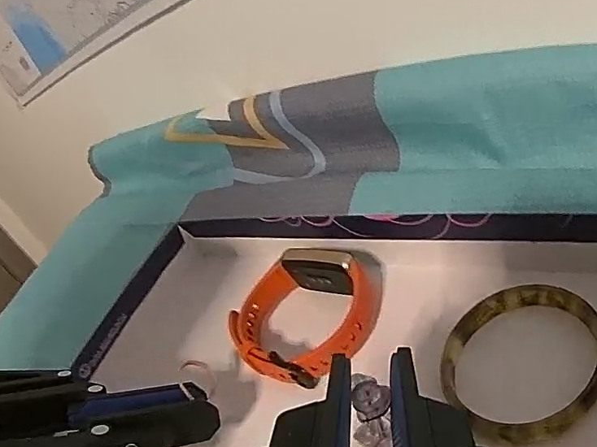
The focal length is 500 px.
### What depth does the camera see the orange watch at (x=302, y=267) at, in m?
0.235 meters from the camera.

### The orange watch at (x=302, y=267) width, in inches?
2.6 inches

